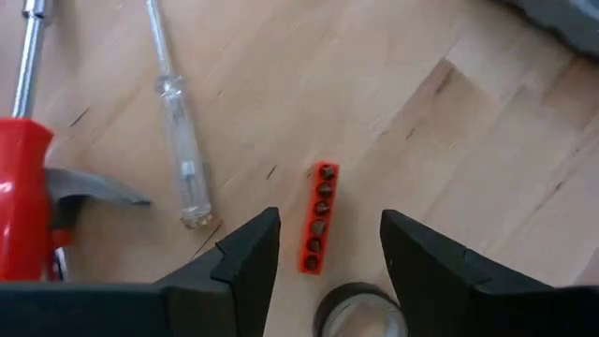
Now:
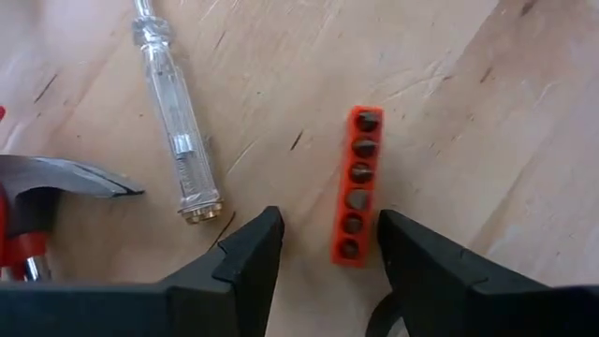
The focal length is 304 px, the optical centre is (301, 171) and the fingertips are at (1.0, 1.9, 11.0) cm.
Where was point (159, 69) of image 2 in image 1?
[174, 113]
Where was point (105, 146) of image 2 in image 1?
[125, 166]
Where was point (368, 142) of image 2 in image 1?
[327, 188]
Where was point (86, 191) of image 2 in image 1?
[112, 199]
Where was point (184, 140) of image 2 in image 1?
[190, 166]
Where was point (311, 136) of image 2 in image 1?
[282, 169]
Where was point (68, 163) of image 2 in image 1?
[101, 177]
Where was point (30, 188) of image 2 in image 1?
[69, 195]
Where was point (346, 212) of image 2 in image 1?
[310, 236]
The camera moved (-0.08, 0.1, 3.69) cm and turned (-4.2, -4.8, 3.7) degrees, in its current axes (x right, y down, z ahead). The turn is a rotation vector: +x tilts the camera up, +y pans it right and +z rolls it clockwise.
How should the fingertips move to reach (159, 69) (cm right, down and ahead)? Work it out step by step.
Same point in image 1: (174, 113)
Lens distortion: small
With the camera's turn undone = (174, 113) rotated by (4.2, 4.8, -3.7) degrees = (197, 99)
Parallax in x = 197 - 159 = 38 px
Pixels from centre = 197 - 301 = -104 px
Depth = (focal length * move right - pixels from centre * move ahead) / parallax = (304 * (-0.08) - (-104) * 3.69) / 38 = (-24.32 - (-383.76)) / 38 = 359.44 / 38 = 9.5 cm
Right of the camera = (x - centre x) * depth / focal length = (159 - 301) * 9.5 / 304 = -4.4 cm
Down from the camera = (y - centre y) * depth / focal length = (69 - 171) * 9.5 / 304 = -3.2 cm
Offset = (right, down, depth) - fingertips = (-4.4, -3.2, 9.5) - (1.0, 1.9, 11.0) = (-5.4, -5.1, -1.5) cm
Would closing now pinch that exact spot? no
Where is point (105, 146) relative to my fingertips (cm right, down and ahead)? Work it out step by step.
Same point in image 1: (125, 166)
Lens distortion: small
With the camera's turn undone = (125, 166) rotated by (4.2, 4.8, -3.7) degrees = (156, 154)
Parallax in x = 156 - 105 = 51 px
Pixels from centre = 156 - 301 = -145 px
Depth = (focal length * move right - pixels from centre * move ahead) / parallax = (304 * (-0.08) - (-145) * 3.69) / 51 = (-24.32 - (-535.05)) / 51 = 510.73 / 51 = 10.0 cm
Right of the camera = (x - centre x) * depth / focal length = (105 - 301) * 10.0 / 304 = -6.4 cm
Down from the camera = (y - centre y) * depth / focal length = (146 - 171) * 10.0 / 304 = -0.8 cm
Offset = (right, down, depth) - fingertips = (-6.4, -0.8, 10.0) - (1.0, 1.9, 11.0) = (-7.4, -2.7, -1.0) cm
Would closing now pinch that exact spot? no
